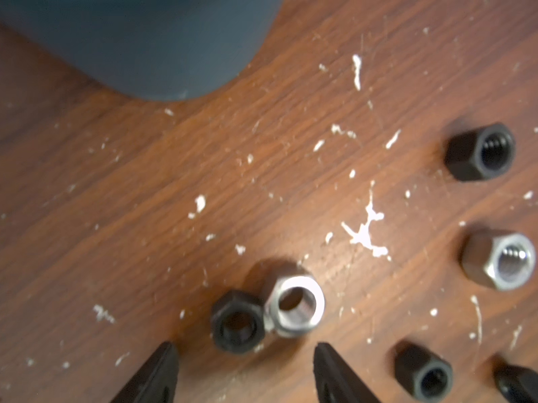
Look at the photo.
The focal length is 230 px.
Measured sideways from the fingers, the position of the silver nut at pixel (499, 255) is 0.121 m to the right.
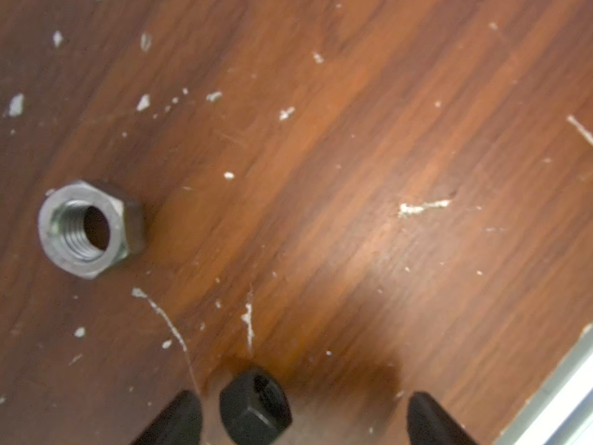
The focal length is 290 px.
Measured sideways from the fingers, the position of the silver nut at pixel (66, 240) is 0.066 m to the left.
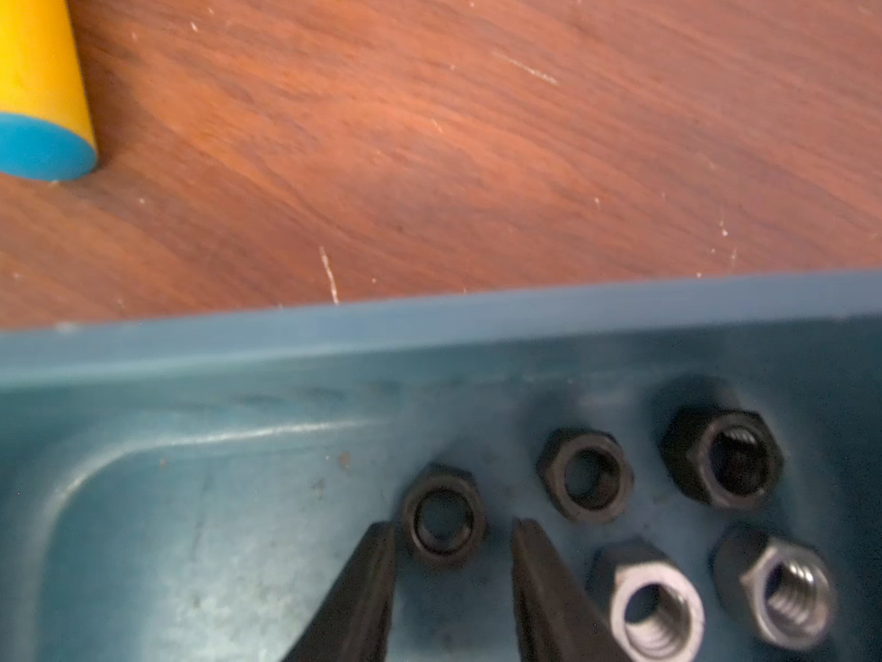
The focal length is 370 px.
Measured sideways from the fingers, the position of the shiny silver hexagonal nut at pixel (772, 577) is 0.086 m to the right.
